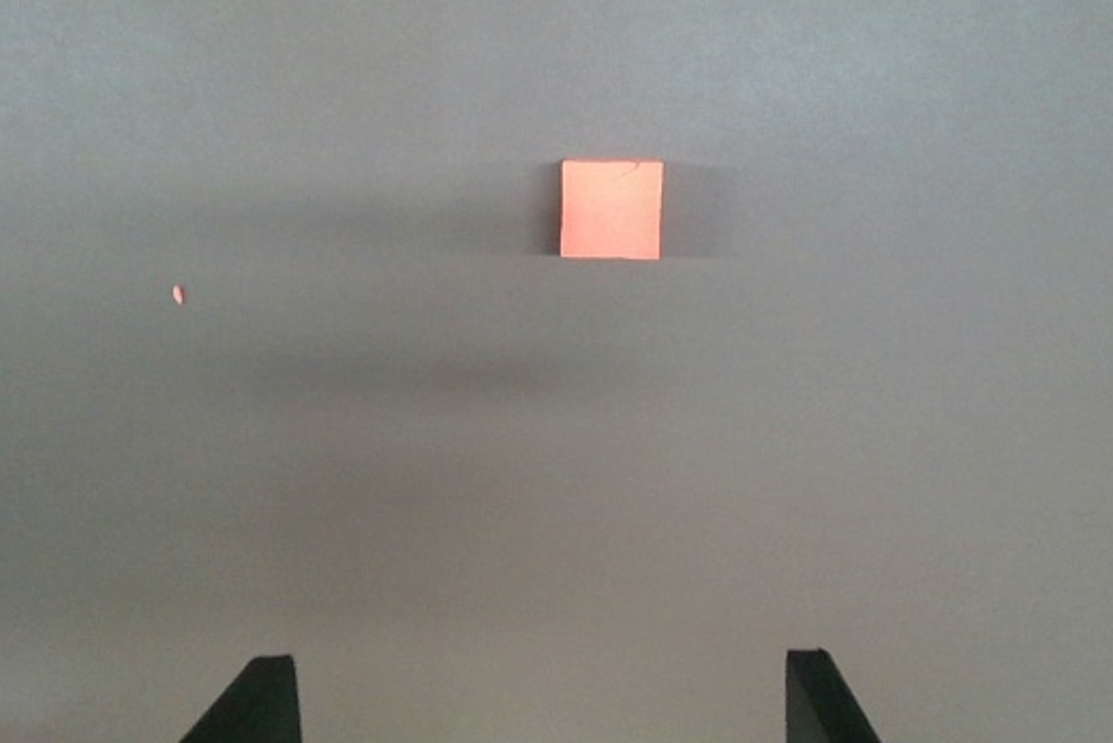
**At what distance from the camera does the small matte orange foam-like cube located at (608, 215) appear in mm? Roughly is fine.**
513 millimeters

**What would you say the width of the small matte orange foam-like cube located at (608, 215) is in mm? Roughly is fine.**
61 millimeters

